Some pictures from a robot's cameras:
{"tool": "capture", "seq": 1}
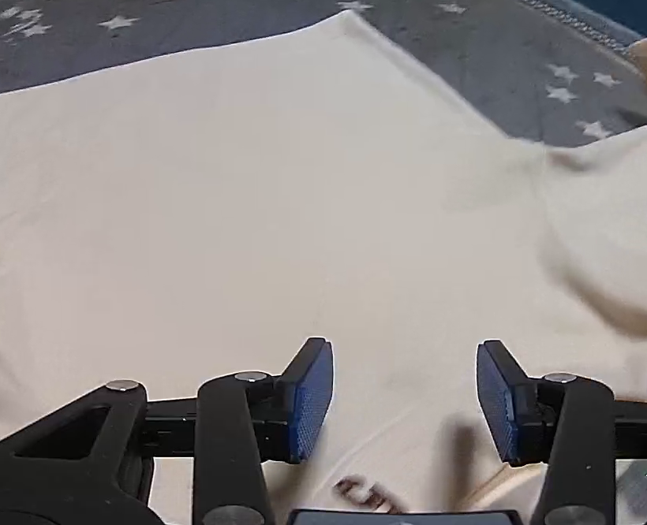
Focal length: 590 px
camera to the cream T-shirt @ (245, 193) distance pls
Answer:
261 millimeters.
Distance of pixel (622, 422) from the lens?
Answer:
87 millimeters.
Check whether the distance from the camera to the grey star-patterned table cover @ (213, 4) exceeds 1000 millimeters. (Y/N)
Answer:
N.
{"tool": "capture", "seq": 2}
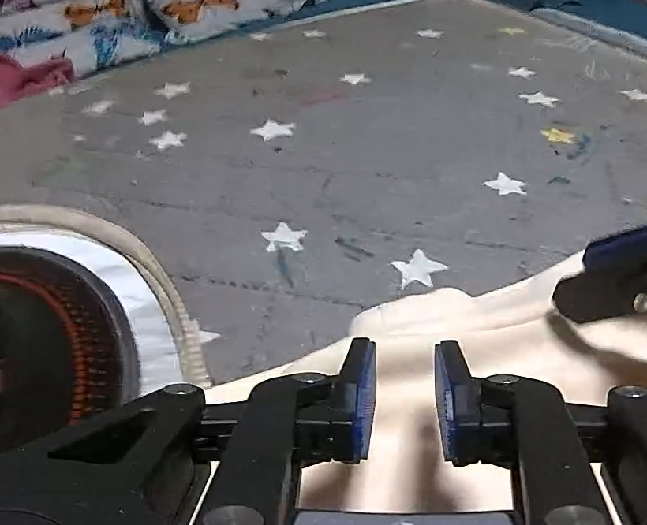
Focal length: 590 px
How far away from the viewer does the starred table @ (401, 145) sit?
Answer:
358 millimeters.
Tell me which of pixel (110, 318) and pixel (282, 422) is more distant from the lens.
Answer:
Pixel (110, 318).
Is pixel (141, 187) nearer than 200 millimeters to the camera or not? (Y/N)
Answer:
N.
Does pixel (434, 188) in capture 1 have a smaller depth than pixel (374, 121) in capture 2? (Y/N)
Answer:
Y.
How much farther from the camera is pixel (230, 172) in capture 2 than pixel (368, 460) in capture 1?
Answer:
175 millimeters.
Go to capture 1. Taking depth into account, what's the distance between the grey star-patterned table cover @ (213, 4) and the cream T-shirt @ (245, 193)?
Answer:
268 millimeters.
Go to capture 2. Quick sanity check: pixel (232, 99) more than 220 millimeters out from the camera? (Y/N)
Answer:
Y.
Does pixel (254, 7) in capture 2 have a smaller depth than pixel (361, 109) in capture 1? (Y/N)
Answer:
N.
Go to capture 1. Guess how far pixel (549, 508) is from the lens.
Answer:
63 millimeters.
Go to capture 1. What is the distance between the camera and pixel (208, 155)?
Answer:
281 millimeters.
